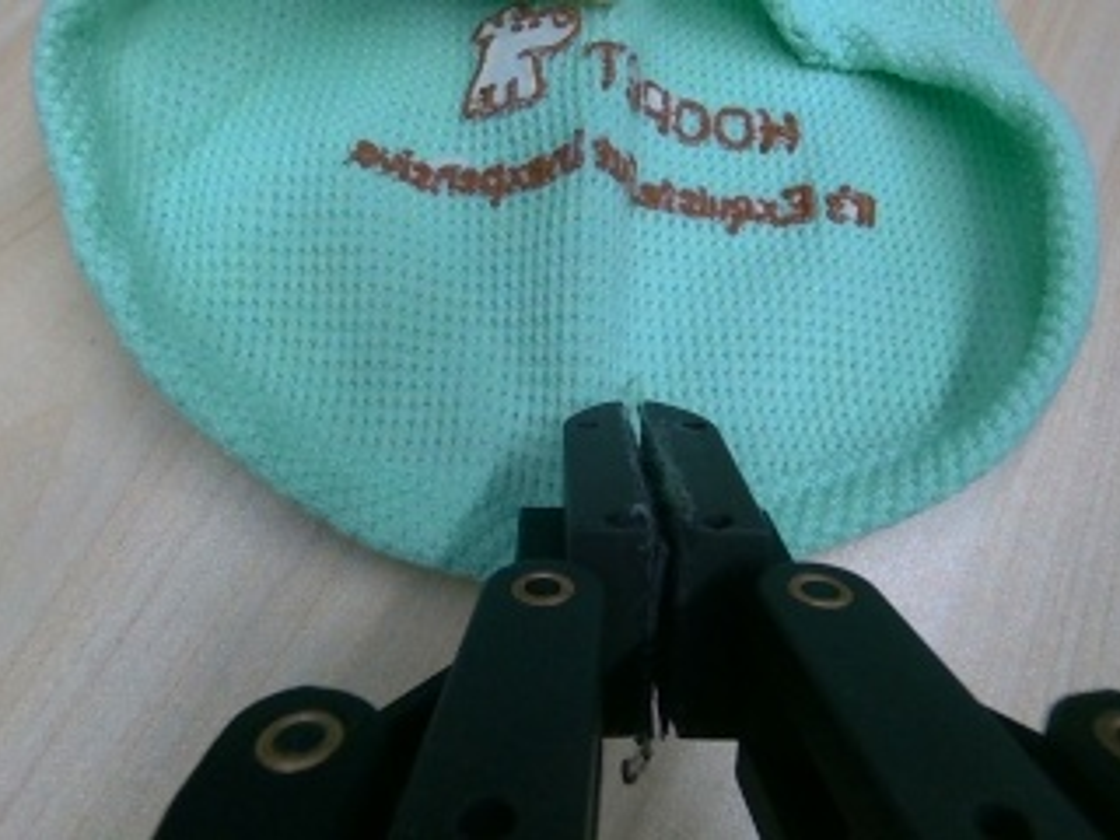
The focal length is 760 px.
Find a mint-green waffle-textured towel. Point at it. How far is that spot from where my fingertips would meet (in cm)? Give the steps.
Where the fingertips would meet: pixel (632, 470), depth ≈ 11.4 cm
Mint-green waffle-textured towel: pixel (456, 218), depth ≈ 10.8 cm
Ahead = object depth − fingertip depth = 10.8 − 11.4 = -0.6 cm
Right of the fingertips ≈ -2.5 cm
Down from the fingertips ≈ -3.6 cm
Distance = √(ahead² + right² + down²) = √((-0.6)² + (-2.5)² + (-3.6)²) = 4.4 cm
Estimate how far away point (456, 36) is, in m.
0.126
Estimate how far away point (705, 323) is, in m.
0.109
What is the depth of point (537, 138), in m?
0.112
